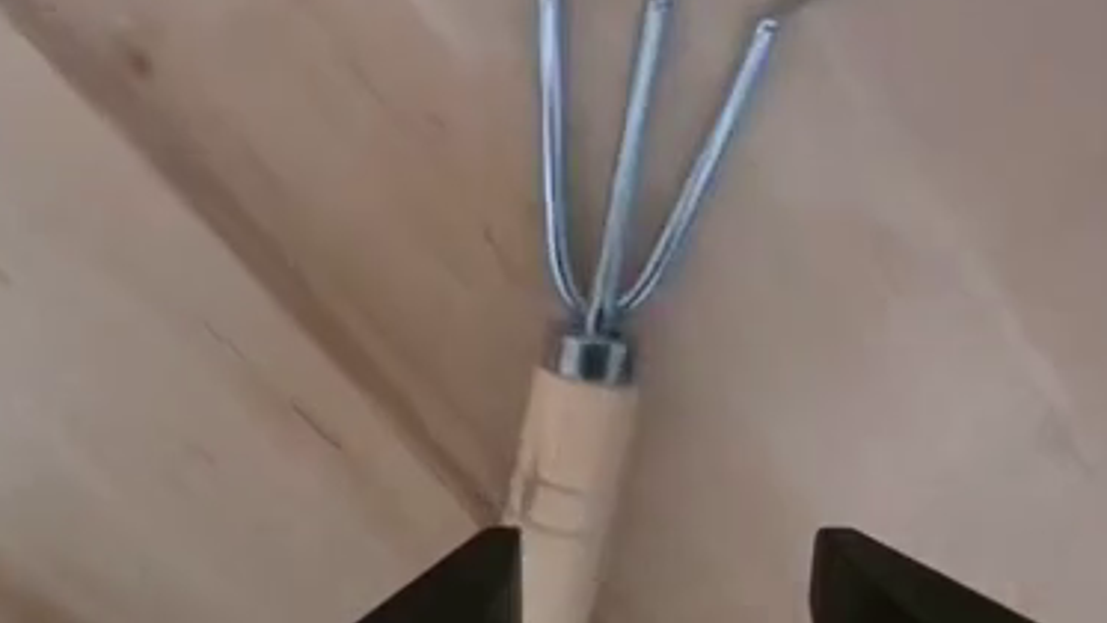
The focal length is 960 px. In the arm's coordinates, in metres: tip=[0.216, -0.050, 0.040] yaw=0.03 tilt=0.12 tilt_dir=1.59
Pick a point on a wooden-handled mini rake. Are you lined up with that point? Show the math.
Wooden-handled mini rake: pixel (583, 404)
Going straight down, the gripper lands at: (647, 453)
Offset right in the image ≈ -0.011 m
Offset up in the image ≈ 0.011 m
Image right, in the arm's axes = (cos(yaw), sin(yaw)) = (cos(0.03), sin(0.03)) = (1.000, 0.030)
Image up, in the arm's axes = (-sin(yaw), cos(yaw)) = (-0.030, 1.000)
Move = offset right × image right + offset up × image up = -0.011 × (1.000, 0.030) + 0.011 × (-0.030, 1.000) = (-0.011, 0.011) m
Goal = tip + move = (0.216, -0.050) + (-0.011, 0.011) = (0.205, -0.039) m
Distance to move = √((-0.011)² + 0.011²) = 0.016 m
Lined up (within 0.02 m)? 0.016 < 0.02, so yes
